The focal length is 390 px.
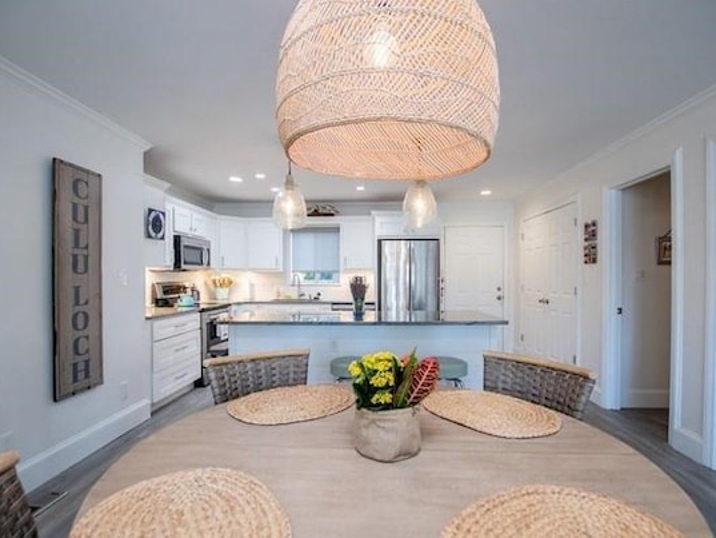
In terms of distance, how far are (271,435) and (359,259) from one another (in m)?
4.45

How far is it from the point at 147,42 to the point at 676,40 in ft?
8.09

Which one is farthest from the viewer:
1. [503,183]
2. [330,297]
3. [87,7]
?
[330,297]

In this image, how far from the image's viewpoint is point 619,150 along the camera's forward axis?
3197mm

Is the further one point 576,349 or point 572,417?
point 576,349

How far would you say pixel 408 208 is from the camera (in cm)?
291

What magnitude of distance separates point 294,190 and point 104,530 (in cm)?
235

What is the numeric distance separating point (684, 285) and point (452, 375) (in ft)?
5.36

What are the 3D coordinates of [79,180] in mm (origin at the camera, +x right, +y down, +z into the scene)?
(-1765, -558, 2429)

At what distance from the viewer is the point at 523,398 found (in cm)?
166

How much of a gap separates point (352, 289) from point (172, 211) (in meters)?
2.34

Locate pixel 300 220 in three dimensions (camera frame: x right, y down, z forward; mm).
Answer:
(-427, -357, 2861)

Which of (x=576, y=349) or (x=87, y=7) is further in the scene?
(x=576, y=349)

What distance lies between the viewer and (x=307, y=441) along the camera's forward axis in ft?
3.66

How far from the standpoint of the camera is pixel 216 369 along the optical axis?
163cm

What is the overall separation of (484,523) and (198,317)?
3905 mm

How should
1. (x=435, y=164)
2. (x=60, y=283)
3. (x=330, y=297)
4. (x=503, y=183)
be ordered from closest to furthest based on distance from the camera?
(x=435, y=164), (x=60, y=283), (x=503, y=183), (x=330, y=297)

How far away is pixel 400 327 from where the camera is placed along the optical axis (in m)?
2.82

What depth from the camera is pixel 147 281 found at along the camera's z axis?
13.8ft

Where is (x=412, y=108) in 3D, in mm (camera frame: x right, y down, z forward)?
(111, -325, 785)

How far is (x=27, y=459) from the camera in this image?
211 cm

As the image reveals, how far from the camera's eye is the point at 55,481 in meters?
2.22

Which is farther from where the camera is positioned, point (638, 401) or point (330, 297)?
point (330, 297)
